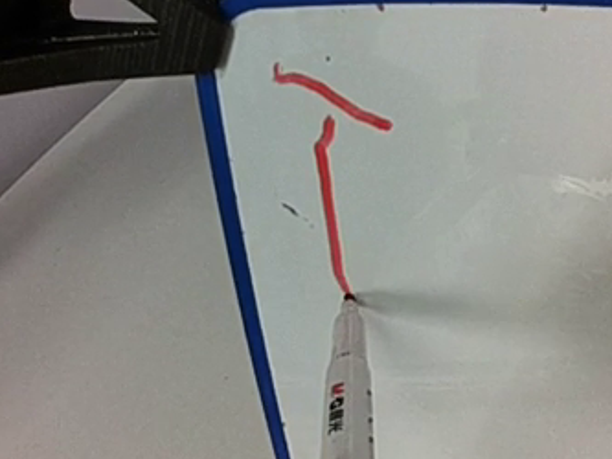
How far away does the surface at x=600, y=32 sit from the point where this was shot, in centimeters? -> That's 10.9 cm.
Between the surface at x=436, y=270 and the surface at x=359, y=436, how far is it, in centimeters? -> Just about 5.4 cm.
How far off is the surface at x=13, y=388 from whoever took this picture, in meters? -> About 0.378 m.
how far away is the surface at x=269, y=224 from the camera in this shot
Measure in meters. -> Looks like 0.167 m.
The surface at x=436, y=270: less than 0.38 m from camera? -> Yes
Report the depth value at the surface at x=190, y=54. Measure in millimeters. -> Estimated at 145 mm.
